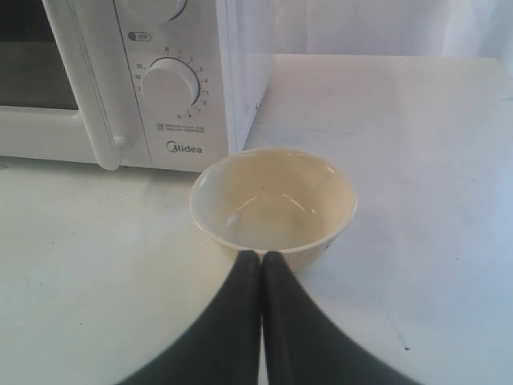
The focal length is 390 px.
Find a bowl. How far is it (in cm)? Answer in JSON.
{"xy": [272, 200], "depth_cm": 38.3}
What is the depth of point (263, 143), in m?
0.50
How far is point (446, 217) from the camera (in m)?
0.38
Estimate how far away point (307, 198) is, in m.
0.37
